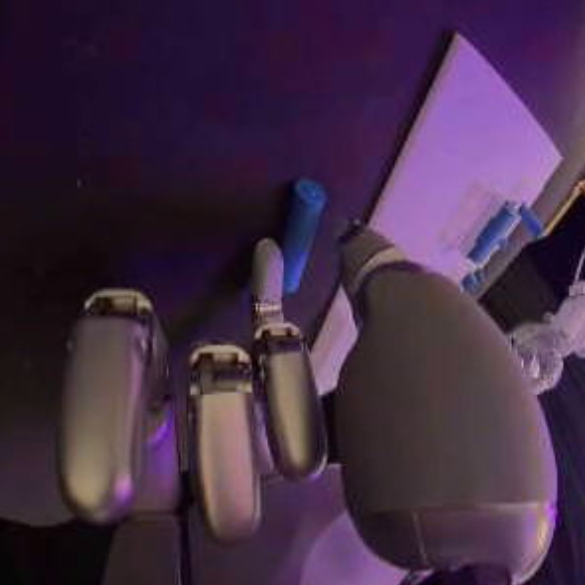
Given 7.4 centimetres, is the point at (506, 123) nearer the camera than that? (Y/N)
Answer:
N
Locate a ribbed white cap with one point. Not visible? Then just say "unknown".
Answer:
unknown
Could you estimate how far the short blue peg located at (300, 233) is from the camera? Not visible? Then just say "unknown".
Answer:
12.1 centimetres
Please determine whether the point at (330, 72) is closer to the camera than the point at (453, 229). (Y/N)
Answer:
Y
